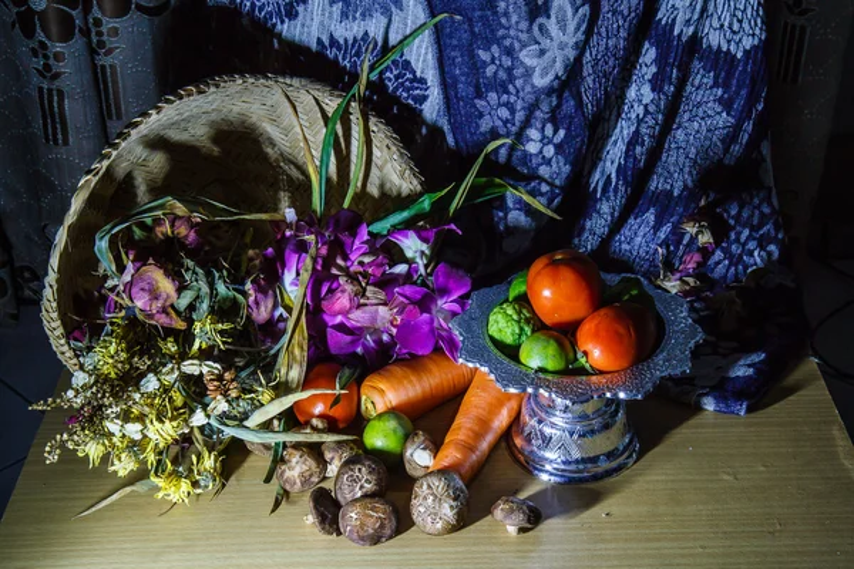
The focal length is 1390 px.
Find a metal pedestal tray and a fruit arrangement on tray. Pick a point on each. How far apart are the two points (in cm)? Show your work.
Metal pedestal tray: at (577, 403), depth ≈ 124.1 cm
Fruit arrangement on tray: at (574, 319), depth ≈ 124.0 cm
Difference in the image plane ≈ 7.5 cm
Depth difference = 124.1 − 124.0 = 0.1 cm
Straight-line distance = √(difference in the image plane² + depth difference²) = √(7.5² + 0.1²) = 7.5 cm
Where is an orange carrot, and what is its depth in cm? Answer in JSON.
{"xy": [414, 386], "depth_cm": 132.3}
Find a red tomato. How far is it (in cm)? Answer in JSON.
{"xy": [617, 336], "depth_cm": 119.7}
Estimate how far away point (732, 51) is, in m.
1.451
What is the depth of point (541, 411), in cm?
126.6
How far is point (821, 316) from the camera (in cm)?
179.7
